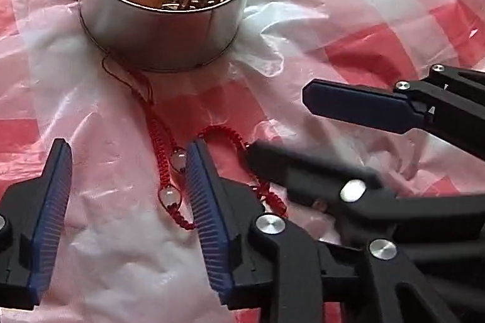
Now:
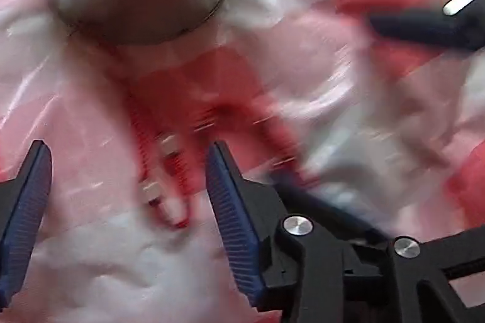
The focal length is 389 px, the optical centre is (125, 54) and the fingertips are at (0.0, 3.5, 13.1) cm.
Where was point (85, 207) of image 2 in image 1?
[117, 205]
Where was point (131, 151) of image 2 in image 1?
[153, 162]
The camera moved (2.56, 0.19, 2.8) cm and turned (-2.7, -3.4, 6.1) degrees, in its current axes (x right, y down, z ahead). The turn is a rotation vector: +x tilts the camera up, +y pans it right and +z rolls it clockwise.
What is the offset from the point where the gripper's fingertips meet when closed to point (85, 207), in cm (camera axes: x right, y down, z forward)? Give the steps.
In image 1: (117, 205)
Lens distortion: small
Without the rotation = (117, 205) rotated by (2.7, 3.4, -6.1) degrees = (155, 183)
Shift in x = 155 - 85 = 70 px
Pixels from centre = 155 - 125 = 30 px
Depth = (focal length × move right - pixels from centre × move ahead) / shift = (389 × 2.56 - 30 × 2.8) / 70 = (995.84 - 84) / 70 = 911.84 / 70 = 13.0 cm
Right of the camera ≈ -1.4 cm
Down from the camera ≈ 5.4 cm
From the fingertips = (right, down, depth) - fingertips = (-1.4, 5.4, 13.0) - (0.0, 3.5, 13.1) = (-1.4, 1.9, -0.1) cm
Between the fingers? no
